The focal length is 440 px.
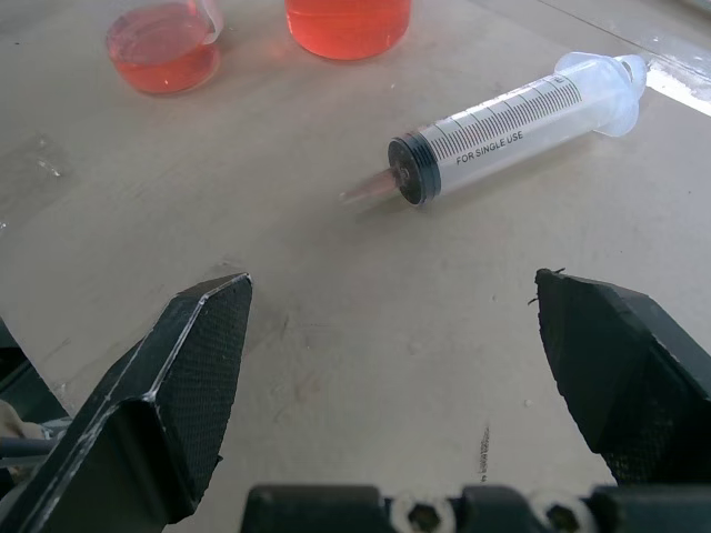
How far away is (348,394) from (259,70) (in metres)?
0.208

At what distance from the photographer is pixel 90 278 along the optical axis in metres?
0.211

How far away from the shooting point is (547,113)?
216mm

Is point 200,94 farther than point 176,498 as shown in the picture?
Yes

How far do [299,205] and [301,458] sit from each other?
4.64 inches

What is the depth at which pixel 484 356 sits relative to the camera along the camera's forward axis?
176 millimetres

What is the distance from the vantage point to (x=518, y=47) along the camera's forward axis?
0.878 feet

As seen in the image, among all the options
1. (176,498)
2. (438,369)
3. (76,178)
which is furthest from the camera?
(76,178)

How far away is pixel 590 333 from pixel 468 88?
0.693ft

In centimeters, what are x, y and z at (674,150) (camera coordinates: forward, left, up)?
(21.9, -16.6, 5.9)

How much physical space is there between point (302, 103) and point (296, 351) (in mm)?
150

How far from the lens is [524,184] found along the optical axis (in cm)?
21.6

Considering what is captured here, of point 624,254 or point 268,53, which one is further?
point 268,53

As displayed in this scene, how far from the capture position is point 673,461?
0.060 metres

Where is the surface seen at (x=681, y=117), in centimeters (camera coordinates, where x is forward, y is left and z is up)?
(22.9, -17.7, 8.0)

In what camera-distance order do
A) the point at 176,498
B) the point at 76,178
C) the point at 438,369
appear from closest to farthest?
the point at 176,498, the point at 438,369, the point at 76,178

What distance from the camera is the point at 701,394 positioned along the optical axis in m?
0.057

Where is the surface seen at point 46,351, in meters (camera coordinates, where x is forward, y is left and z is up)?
(0.194, 0.137, -0.038)

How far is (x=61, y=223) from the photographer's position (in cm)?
22.7

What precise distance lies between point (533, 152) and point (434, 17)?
135 millimetres

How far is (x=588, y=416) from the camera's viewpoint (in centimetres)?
7.7

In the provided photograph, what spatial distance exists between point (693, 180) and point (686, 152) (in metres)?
0.017

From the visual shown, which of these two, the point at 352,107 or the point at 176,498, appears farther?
the point at 352,107
